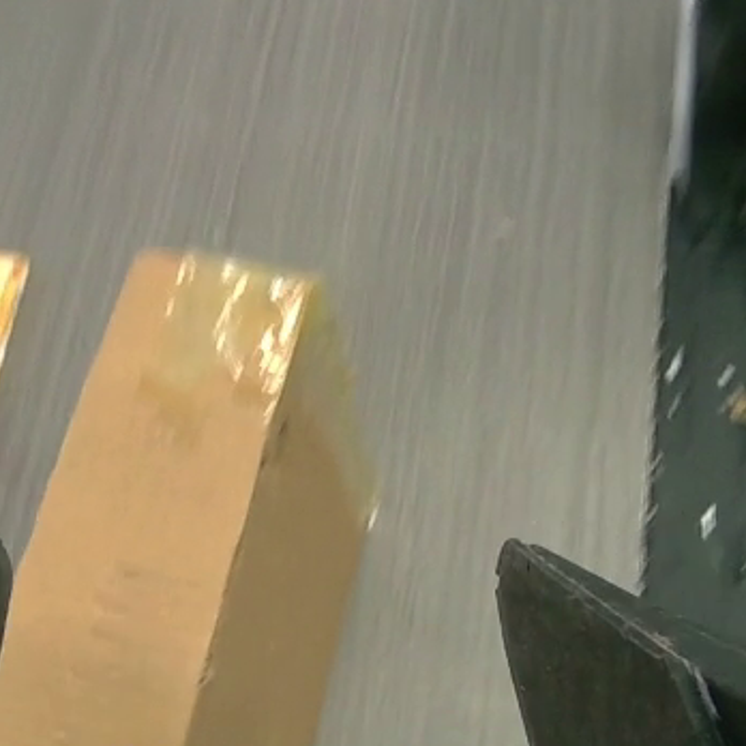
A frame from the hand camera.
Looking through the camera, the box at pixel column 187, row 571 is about 235 mm away.
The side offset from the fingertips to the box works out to 20 mm to the left.
